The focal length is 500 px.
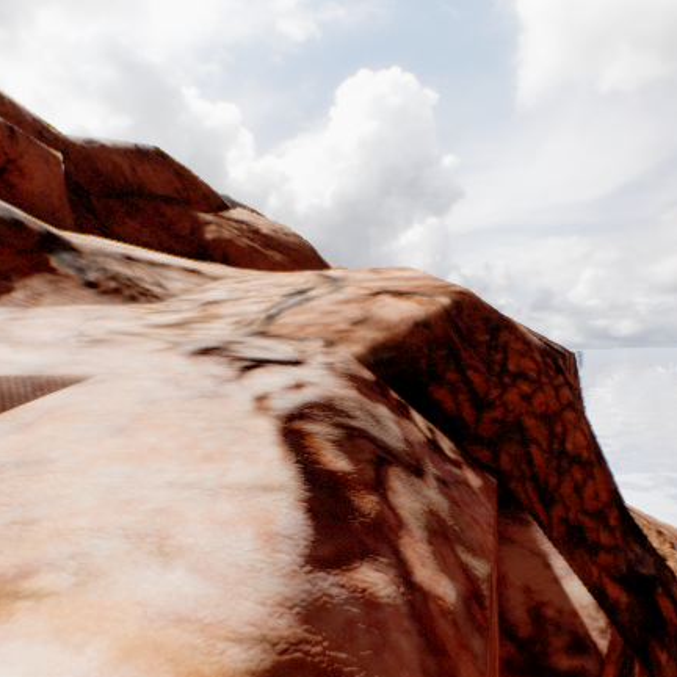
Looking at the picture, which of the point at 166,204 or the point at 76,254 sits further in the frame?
the point at 166,204

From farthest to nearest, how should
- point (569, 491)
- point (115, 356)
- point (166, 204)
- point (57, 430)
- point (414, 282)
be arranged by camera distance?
point (166, 204), point (414, 282), point (569, 491), point (115, 356), point (57, 430)

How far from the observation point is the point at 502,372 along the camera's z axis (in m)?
6.60

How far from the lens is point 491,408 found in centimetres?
604

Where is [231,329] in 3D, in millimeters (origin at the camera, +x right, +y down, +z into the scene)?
(-1385, -74, 6582)

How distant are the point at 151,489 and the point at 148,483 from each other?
0.25ft

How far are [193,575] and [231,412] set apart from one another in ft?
6.13

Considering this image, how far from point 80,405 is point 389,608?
3.06 metres

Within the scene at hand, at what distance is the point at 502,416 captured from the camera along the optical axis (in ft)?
19.8

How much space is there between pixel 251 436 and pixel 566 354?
7.02m

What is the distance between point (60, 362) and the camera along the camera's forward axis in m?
4.86

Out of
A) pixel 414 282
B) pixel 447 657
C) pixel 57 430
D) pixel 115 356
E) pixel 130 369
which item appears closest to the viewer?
pixel 447 657

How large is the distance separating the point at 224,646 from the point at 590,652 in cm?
330

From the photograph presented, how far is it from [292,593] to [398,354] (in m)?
4.20

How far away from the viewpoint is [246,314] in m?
7.23

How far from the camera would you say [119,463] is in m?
3.02

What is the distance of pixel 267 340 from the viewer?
612cm

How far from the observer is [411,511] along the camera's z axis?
3037 mm

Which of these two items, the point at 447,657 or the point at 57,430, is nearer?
the point at 447,657

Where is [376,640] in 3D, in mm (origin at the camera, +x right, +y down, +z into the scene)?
(154, 1215, 1877)

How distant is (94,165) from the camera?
1770 cm

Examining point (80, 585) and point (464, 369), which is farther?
point (464, 369)

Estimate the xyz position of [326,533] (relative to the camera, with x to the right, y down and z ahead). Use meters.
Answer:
(-0.06, 1.02, 2.49)
